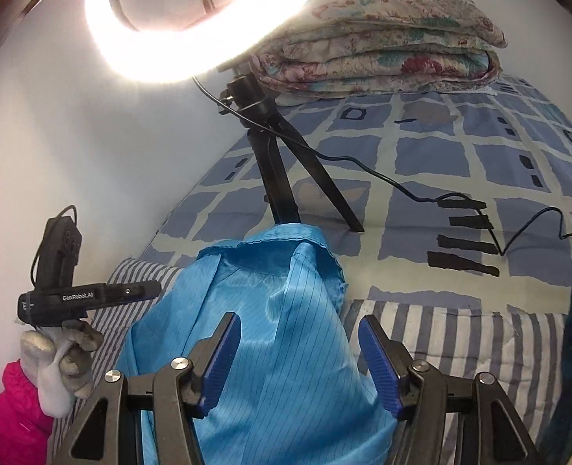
**Say the depth of the folded floral quilt seen at (374,54). I need it in meters. No need to be exact.**
Around 0.49 meters.

**Where along the depth axis is the black tripod seen at (280,176), counting from the camera? I need it in meters. No need to be exact.**
It's about 0.21 meters away.

**Give me the depth of point (204,243). I need it in meters. No need to be exact.**
The camera is 0.34 meters from point (204,243).

